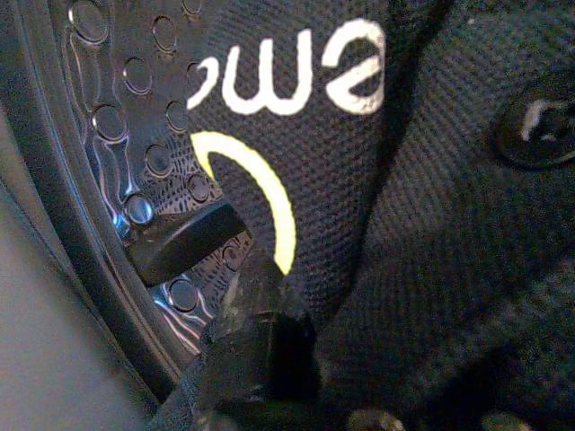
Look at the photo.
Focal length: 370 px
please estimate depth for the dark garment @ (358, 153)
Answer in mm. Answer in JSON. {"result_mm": 53}
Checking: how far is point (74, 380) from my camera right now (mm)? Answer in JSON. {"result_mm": 146}
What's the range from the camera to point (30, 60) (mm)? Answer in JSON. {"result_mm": 167}
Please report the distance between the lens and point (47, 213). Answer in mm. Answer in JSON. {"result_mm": 174}
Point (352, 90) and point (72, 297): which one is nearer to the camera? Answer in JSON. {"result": "point (352, 90)"}
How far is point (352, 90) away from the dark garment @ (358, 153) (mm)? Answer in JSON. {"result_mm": 9}
